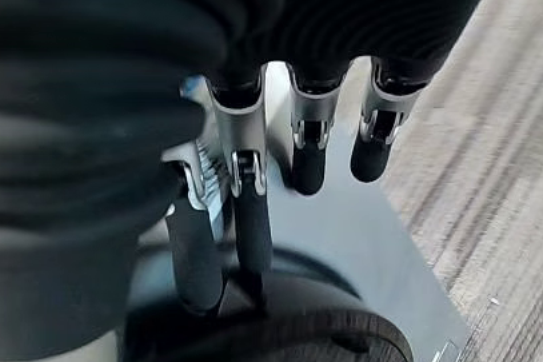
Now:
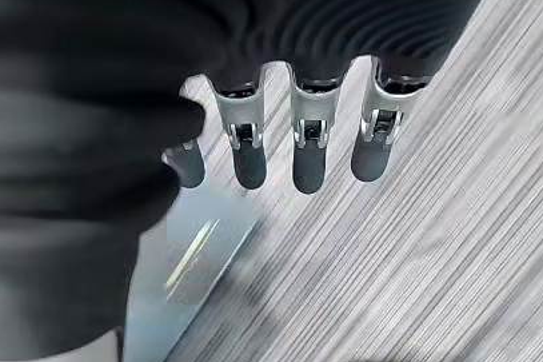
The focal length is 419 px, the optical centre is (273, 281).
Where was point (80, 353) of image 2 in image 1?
on the gripper
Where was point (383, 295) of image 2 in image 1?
out of view
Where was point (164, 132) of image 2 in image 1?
on the gripper
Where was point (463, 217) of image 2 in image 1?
out of view
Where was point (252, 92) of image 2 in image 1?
on the gripper
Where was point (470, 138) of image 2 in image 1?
out of view
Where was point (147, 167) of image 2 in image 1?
on the gripper
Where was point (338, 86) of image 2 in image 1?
on the gripper
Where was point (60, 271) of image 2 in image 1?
on the gripper
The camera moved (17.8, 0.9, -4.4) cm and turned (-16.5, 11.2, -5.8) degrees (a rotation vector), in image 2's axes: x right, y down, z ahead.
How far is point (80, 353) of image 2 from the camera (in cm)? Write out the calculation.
Match in image 1: it moves with the camera, so can't triangulate
Depth by eye ≈ 6.4 cm
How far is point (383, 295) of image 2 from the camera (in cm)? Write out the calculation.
Match in image 1: out of view, so can't triangulate
Depth by eye ≈ 56.2 cm
